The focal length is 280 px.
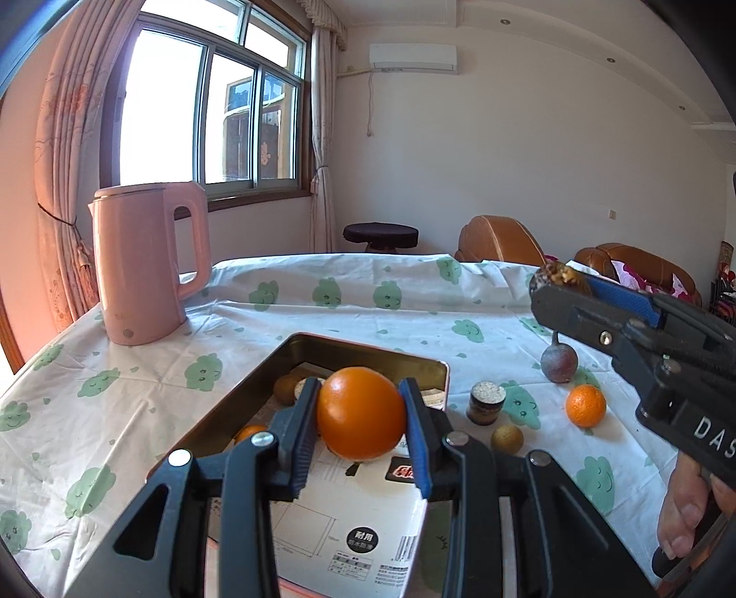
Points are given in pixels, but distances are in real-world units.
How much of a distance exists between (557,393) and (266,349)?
33.9 cm

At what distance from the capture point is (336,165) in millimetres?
2366

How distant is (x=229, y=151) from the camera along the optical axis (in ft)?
4.512

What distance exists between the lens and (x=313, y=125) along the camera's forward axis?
6.241ft

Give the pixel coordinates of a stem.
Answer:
[554, 337]

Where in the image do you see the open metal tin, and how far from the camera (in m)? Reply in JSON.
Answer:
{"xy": [368, 350], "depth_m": 0.250}

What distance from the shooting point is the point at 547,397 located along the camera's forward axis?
242 millimetres

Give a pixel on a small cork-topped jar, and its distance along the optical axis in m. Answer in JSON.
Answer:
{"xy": [486, 403], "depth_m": 0.209}

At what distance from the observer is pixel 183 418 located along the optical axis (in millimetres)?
206

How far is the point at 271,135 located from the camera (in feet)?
5.696

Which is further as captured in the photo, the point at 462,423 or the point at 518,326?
the point at 518,326

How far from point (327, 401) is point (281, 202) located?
202.7 cm

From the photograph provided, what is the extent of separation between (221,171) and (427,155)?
1.717 m

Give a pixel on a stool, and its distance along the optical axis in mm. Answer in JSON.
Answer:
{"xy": [381, 235], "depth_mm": 2011}

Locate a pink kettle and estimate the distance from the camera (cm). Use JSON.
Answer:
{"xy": [143, 262], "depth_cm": 28.3}

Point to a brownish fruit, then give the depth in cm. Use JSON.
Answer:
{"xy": [285, 389], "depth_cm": 22.6}

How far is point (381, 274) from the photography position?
444 millimetres

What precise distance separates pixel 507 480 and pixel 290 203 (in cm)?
218.0

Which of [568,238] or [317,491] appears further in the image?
[568,238]

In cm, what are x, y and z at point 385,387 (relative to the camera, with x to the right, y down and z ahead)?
(1.0, 2.8, 10.5)

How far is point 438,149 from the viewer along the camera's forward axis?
6.910 ft

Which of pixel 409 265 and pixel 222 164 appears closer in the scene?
pixel 409 265

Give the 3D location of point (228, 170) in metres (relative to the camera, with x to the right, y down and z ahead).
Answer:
(-0.798, -0.881, 1.417)
